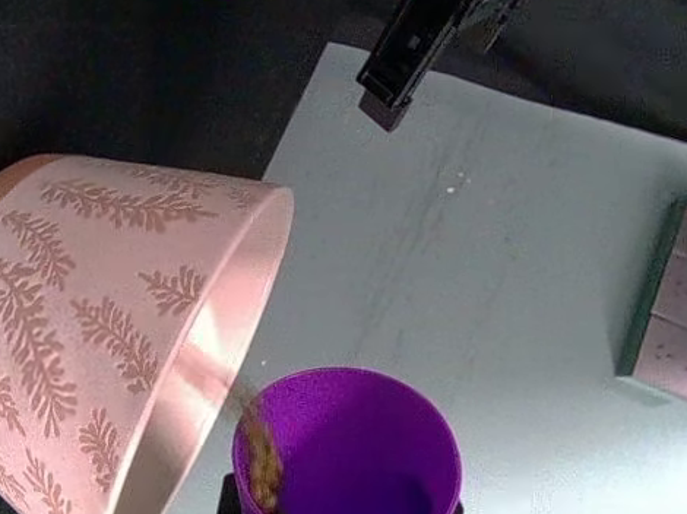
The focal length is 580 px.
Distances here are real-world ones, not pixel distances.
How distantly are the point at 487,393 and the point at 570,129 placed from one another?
1.304 feet

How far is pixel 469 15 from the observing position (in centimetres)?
20.6

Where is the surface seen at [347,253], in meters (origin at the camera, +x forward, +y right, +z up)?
(0.799, 0.004, 0.004)

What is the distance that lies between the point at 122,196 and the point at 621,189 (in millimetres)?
827

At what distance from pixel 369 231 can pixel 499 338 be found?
226mm

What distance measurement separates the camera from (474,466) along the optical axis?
74.9 centimetres

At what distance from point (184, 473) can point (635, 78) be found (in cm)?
76.8

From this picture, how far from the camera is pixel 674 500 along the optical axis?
0.755 meters

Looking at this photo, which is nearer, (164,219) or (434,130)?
(164,219)

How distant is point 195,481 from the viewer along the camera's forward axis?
0.724m

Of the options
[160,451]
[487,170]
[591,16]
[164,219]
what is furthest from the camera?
[487,170]

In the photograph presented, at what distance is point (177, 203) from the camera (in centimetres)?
15.1

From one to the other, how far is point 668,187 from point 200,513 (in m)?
0.780

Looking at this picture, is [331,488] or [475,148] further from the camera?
[475,148]

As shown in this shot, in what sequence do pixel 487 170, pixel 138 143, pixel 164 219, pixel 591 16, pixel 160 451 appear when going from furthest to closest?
1. pixel 487 170
2. pixel 591 16
3. pixel 138 143
4. pixel 160 451
5. pixel 164 219

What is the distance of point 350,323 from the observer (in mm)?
778

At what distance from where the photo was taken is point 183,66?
25.7 cm

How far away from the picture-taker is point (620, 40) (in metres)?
0.757

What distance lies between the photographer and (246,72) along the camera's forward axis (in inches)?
13.65

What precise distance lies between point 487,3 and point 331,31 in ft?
1.095

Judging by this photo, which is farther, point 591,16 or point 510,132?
point 510,132

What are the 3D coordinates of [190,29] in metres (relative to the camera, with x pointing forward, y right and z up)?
(0.249, -0.067, 0.099)

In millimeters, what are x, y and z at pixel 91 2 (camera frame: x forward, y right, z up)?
(173, -77, 78)
